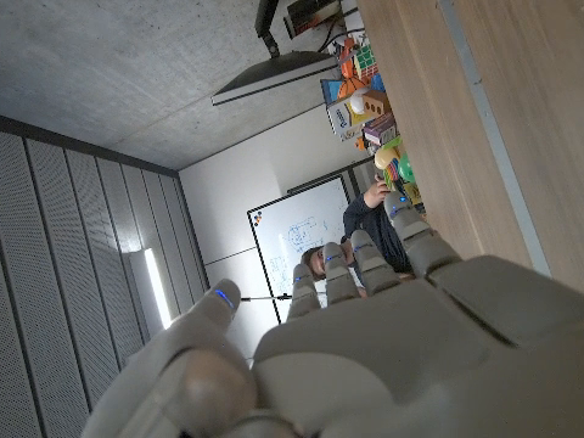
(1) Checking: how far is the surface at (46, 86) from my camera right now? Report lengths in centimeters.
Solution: around 124.3 cm
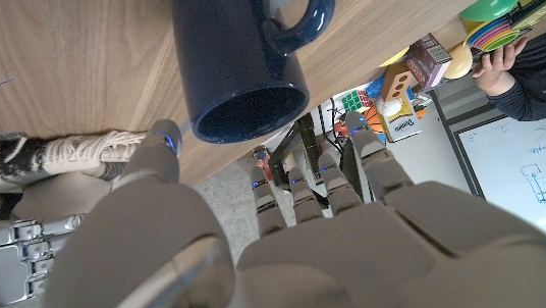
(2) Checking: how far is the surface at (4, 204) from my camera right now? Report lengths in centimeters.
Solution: around 31.4 cm
